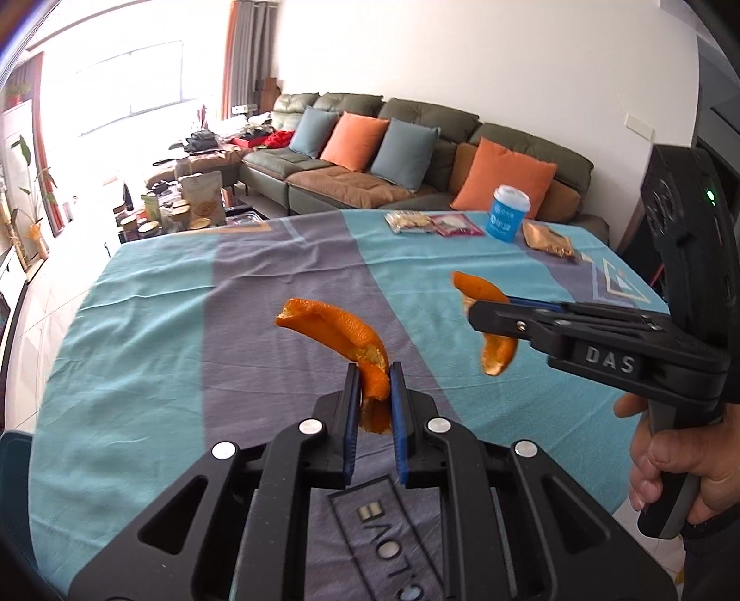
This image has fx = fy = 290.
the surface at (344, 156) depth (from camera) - 1.712 m
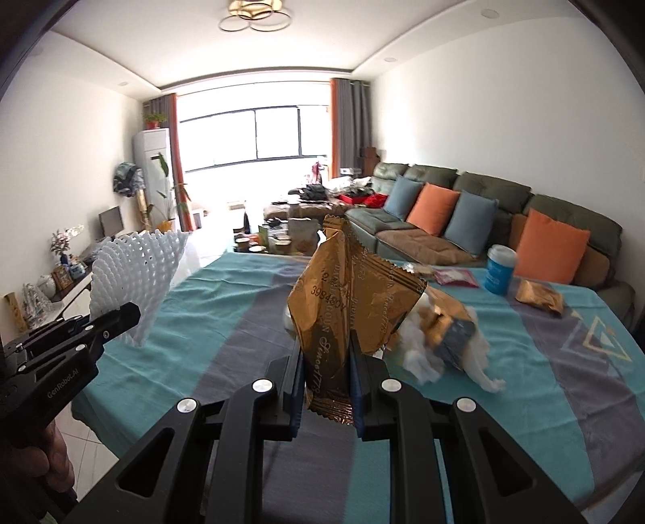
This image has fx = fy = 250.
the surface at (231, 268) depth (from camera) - 0.478 m
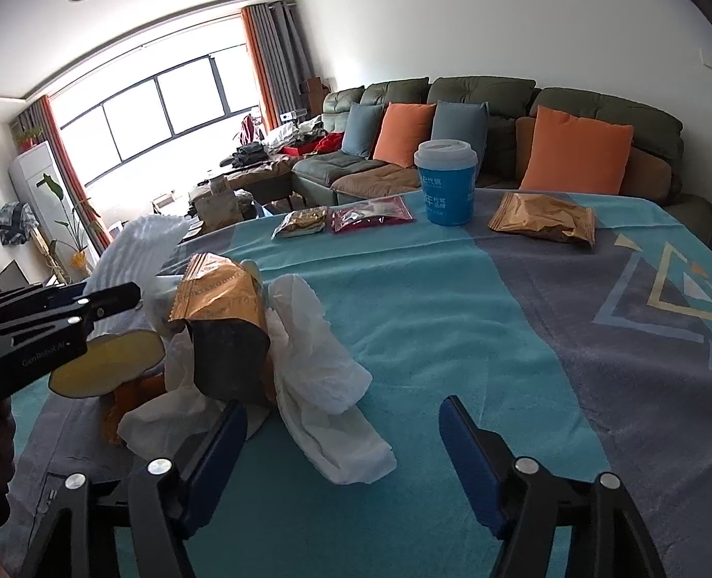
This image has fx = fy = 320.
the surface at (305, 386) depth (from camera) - 0.125 m
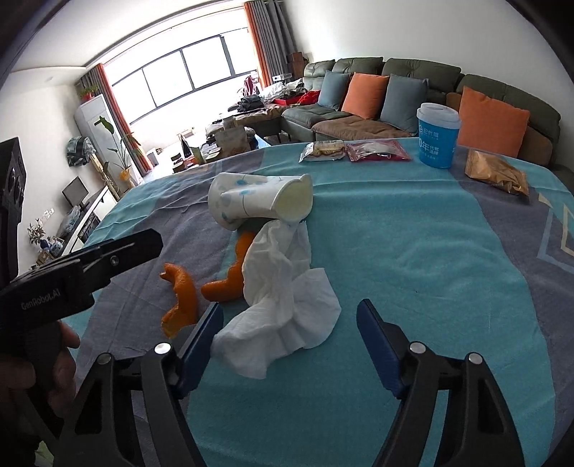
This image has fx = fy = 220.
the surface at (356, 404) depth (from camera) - 0.091 m
